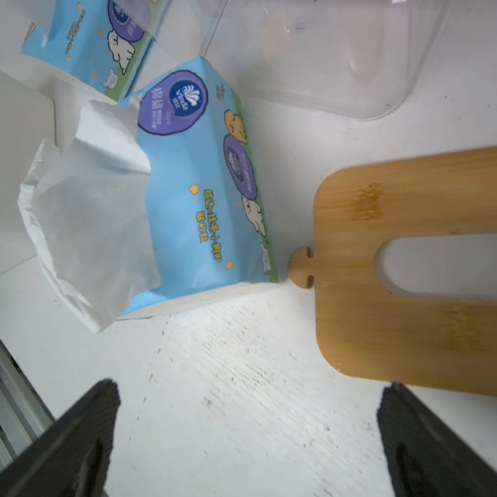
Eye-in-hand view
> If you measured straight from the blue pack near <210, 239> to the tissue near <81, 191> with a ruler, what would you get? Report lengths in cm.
Approx. 7.0 cm
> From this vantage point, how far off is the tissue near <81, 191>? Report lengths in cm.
Approx. 15.7 cm
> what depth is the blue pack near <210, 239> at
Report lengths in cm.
Approx. 15.2 cm
